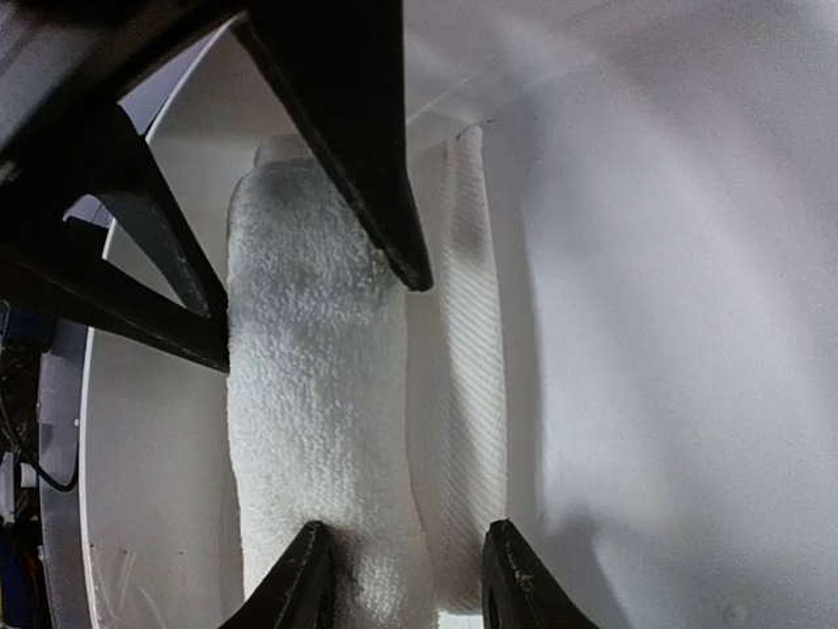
How much should the claw move across and up or down to aim at the white towel located at <318, 334> in inches?
left by 0.8 inches and up by 1.6 inches
What forward distance along the gripper's axis separates the fingertips from the white towel located at <318, 334> in inches?
1.0 inches
